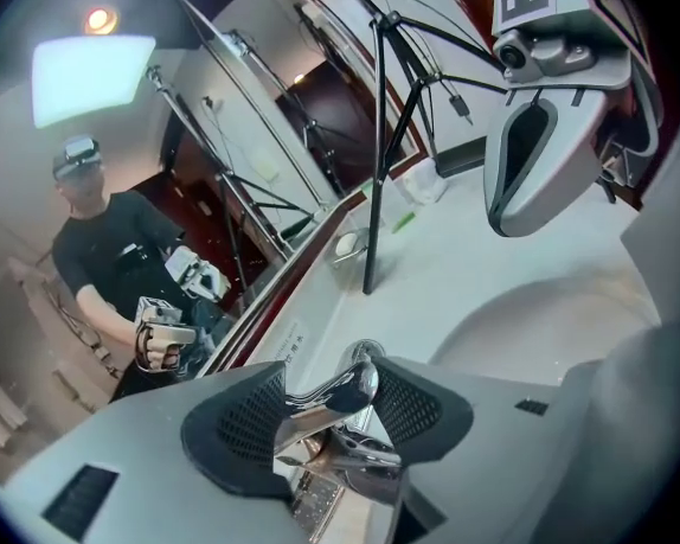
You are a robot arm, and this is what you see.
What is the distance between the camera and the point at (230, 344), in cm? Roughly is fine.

18

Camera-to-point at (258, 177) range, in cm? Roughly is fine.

74

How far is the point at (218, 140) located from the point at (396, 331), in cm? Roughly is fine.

108

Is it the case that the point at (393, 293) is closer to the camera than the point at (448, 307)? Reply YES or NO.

NO

